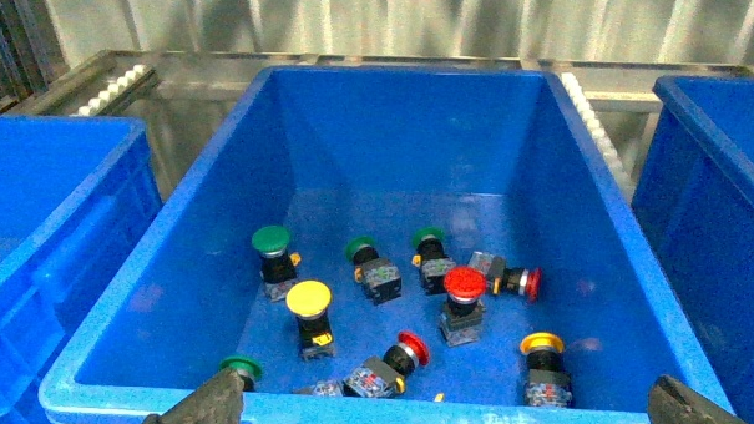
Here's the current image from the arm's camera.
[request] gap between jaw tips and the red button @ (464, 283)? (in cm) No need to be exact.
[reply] Estimated at 38 cm.
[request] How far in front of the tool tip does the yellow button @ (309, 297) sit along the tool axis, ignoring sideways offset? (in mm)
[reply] 310 mm from the fingertips.
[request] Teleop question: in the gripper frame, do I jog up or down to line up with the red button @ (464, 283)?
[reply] Move down.
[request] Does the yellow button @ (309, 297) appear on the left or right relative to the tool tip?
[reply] From what I can see, left.
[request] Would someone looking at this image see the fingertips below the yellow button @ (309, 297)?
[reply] Yes.
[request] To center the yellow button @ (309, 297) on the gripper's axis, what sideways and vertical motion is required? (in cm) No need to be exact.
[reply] You'd move 9 cm left and 17 cm down.
